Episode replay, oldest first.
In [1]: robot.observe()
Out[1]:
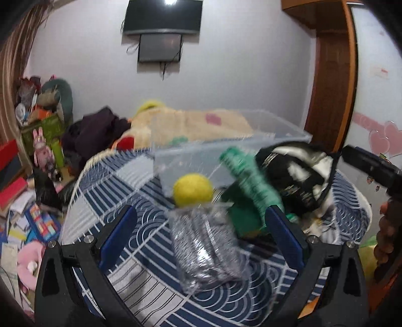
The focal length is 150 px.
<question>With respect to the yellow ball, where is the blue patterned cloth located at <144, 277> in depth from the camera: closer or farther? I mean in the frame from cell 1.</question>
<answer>Closer</answer>
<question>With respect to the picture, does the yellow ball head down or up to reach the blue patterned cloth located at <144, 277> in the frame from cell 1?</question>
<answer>Down</answer>
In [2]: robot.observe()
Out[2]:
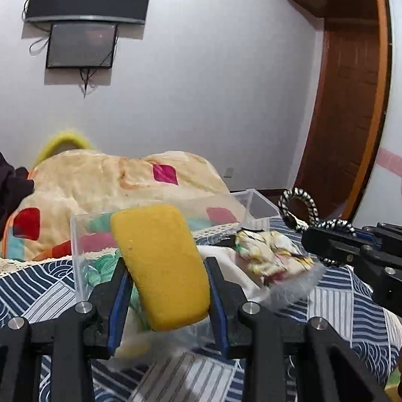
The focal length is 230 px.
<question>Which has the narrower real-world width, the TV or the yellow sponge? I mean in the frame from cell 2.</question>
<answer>The yellow sponge</answer>
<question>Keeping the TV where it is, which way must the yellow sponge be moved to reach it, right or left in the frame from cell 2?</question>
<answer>Left</answer>
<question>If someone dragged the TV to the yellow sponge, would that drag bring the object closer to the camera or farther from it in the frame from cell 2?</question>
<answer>Closer</answer>
